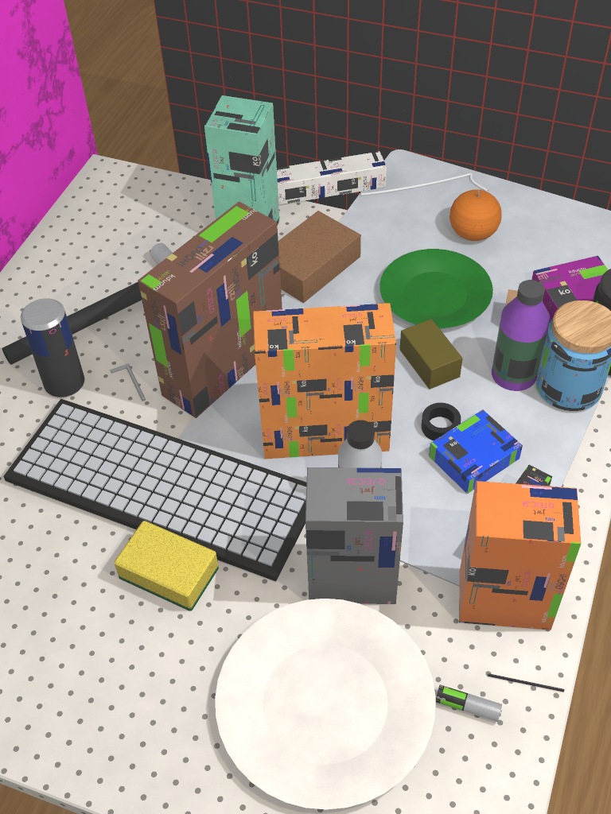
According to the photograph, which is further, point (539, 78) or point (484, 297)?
point (539, 78)

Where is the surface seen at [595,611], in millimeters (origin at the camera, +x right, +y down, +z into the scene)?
(508, 359, 1810)

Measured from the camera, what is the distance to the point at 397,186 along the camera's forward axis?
5.161 feet

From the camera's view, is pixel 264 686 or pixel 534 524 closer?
pixel 534 524

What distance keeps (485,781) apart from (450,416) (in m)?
0.45

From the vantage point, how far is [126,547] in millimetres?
1144

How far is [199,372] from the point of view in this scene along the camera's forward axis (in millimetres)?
1249

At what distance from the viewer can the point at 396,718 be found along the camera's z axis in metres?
1.04

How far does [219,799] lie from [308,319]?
1.650ft

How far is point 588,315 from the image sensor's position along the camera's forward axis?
48.27 inches

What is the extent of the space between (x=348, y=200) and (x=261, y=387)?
870 mm

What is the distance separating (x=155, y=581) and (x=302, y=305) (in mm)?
473

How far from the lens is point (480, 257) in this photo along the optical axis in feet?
4.82

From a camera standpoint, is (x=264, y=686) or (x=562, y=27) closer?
(x=264, y=686)

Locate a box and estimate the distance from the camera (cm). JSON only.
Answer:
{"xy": [323, 376], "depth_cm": 114.2}

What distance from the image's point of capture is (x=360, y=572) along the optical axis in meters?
1.08

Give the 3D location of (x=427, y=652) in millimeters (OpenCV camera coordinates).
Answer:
(130, 260, 1095)

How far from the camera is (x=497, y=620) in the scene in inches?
43.27
